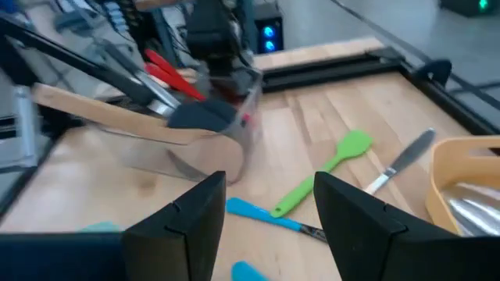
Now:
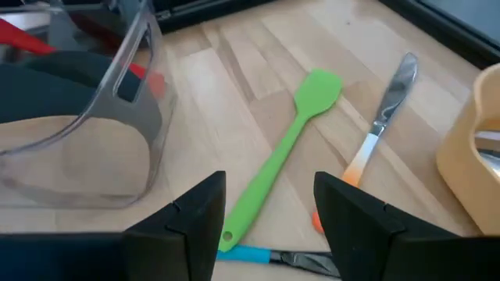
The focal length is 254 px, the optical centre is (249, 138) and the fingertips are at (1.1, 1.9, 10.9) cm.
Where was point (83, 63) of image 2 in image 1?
[220, 107]
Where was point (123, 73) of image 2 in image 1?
[242, 116]
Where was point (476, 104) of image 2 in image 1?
[432, 163]
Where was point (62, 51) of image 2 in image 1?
[208, 99]
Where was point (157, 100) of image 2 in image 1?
[252, 132]
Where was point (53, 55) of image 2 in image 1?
[206, 100]
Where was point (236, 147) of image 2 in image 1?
[293, 166]
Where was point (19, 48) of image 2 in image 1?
[191, 95]
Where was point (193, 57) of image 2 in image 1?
[275, 111]
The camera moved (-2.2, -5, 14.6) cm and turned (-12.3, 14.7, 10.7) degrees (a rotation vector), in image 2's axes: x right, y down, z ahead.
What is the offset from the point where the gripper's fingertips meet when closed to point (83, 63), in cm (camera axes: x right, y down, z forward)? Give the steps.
Same point in image 1: (220, 107)
Lens distortion: small
Without the rotation = (220, 107) rotated by (12.3, -14.7, -10.7) degrees = (136, 58)
Disparity in x = 136 - 83 = 53 px
Pixels from centre = 136 - 249 = -113 px
Depth = (focal length * move right - pixels from centre * move ahead) / disparity = (254 * (-2.2) - (-113) * 14.6) / 53 = (-558.8 - (-1649.8)) / 53 = 1091 / 53 = 20.6 cm
Right of the camera ≈ -13.6 cm
Down from the camera ≈ -6.2 cm
Offset = (right, down, depth) - fingertips = (-13.6, -6.2, 20.6) - (1.1, 1.9, 10.9) = (-14.7, -8.1, 9.7) cm
Is that point where the fingertips would close? no
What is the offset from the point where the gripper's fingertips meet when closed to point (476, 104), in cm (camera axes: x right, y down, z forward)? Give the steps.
Same point in image 1: (432, 163)
Lens distortion: small
Without the rotation = (432, 163) rotated by (12.3, -14.7, -10.7) degrees = (345, 84)
Disparity in x = 345 - 476 = -131 px
Pixels from centre = 345 - 249 = 96 px
Depth = (focal length * move right - pixels from centre * move ahead) / disparity = (254 * (-2.2) - 96 * 14.6) / (-131) = (-558.8 - 1401.6) / (-131) = -1960.4 / (-131) = 15.0 cm
Right of the camera = (x - centre x) * depth / focal length = (476 - 249) * 15.0 / 254 = 13.4 cm
Down from the camera = (y - centre y) * depth / focal length = (104 - 138) * 15.0 / 254 = -2.0 cm
Offset = (right, down, depth) - fingertips = (13.4, -2.0, 15.0) - (1.1, 1.9, 10.9) = (12.3, -3.9, 4.1) cm
Is that point where the fingertips would close? no
